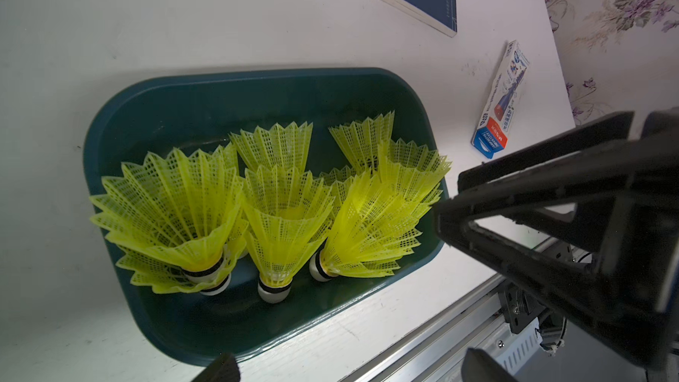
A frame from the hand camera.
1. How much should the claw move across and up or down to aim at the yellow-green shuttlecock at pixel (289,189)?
left 5.0 cm / up 1.8 cm
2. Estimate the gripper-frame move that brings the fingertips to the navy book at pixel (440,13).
right 11.5 cm / up 16.5 cm / forward 35.7 cm
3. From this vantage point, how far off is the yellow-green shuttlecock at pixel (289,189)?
19.7 cm
